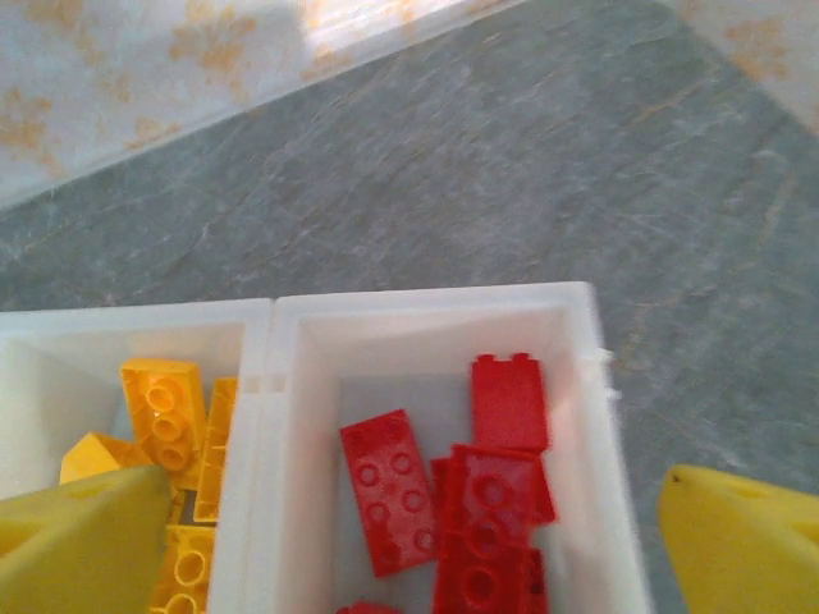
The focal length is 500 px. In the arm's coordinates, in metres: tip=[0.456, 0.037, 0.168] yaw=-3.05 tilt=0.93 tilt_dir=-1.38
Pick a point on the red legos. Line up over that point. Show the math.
Red legos: pixel (480, 493)
Going straight down, the gripper lands at: (452, 522)
Offset right in the image: about 0.011 m
Offset up in the image: about 0.010 m
Image right, in the arm's axes = (cos(yaw), sin(yaw)) = (cos(-3.05), sin(-3.05)) = (-0.996, -0.091)
Image up, in the arm's axes = (-sin(yaw), cos(yaw)) = (0.091, -0.996)
Move = offset right * image right + offset up * image up = 0.011 * (-0.996, -0.091) + 0.010 * (0.091, -0.996) = (-0.010, -0.011) m
Goal = tip + move = (0.456, 0.037) + (-0.010, -0.011) = (0.446, 0.026) m
Distance to move = sqrt((-0.010)^2 + (-0.011)^2) = 0.015 m
Lined up before the move (within 0.02 m)? 0.015 < 0.02, so yes
